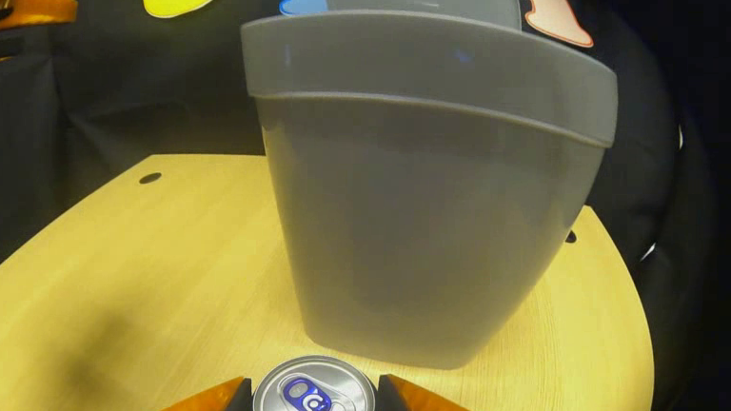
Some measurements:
the grey bin near (423,218) ↔ the spot at pixel (469,302) distance ... 76 millimeters
camera-nearest of the wooden desktop near (123,285) and the spot at pixel (99,105) ... the wooden desktop near (123,285)
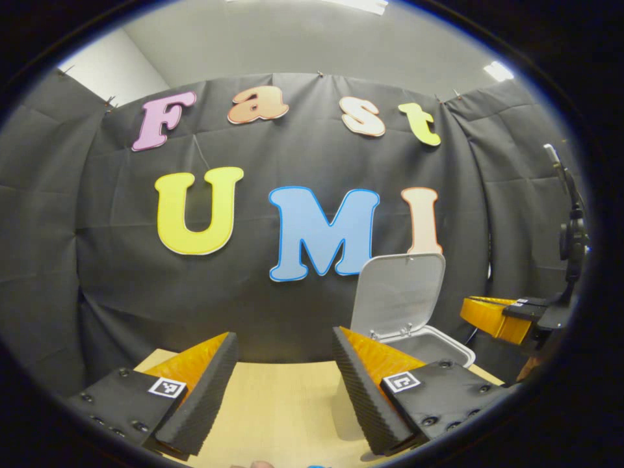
the garbage bin near (436,344) ↔ the spot at pixel (170,145) distance ... 1157 millimeters
camera-nearest of the spot at pixel (216,387) and the garbage bin near (436,344) ... the spot at pixel (216,387)
